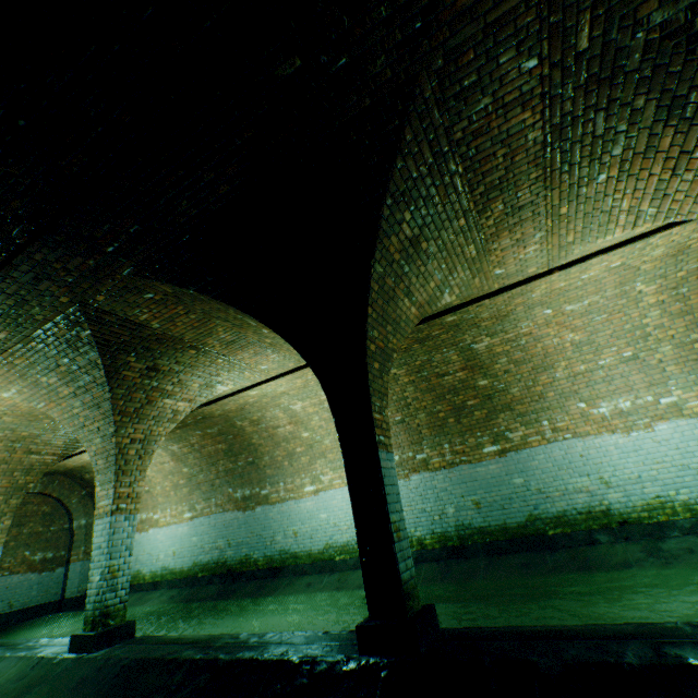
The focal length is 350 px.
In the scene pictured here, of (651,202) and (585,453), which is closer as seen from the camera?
(651,202)

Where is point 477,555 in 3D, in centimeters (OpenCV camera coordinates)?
(270, 435, 734)

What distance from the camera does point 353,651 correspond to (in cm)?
343

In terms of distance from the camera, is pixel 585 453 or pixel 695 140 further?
pixel 585 453

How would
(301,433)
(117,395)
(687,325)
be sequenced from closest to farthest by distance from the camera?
(117,395) < (687,325) < (301,433)

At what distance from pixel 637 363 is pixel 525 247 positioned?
13.0 feet

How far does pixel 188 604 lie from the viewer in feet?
31.2

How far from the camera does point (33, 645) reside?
6.25m

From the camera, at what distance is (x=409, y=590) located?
139 inches

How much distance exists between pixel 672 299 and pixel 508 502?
5031 millimetres

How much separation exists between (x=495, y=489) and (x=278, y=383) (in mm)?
5422

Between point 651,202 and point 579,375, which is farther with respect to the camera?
point 579,375

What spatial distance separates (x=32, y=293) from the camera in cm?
432

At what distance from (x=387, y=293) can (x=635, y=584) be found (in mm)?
5621

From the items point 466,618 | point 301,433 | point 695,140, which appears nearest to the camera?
point 695,140

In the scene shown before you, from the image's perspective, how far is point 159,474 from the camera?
12367 mm

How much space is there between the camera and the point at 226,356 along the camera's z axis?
22.6 ft

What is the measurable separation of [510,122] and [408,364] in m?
5.47

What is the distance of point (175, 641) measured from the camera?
4.87 m

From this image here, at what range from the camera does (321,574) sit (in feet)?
28.6

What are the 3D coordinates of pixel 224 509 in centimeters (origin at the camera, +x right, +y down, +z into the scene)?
(-396, 510, 1106)

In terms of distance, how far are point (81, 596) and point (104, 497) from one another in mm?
10749

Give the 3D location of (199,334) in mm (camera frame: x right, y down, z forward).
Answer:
(-2576, -253, 5996)
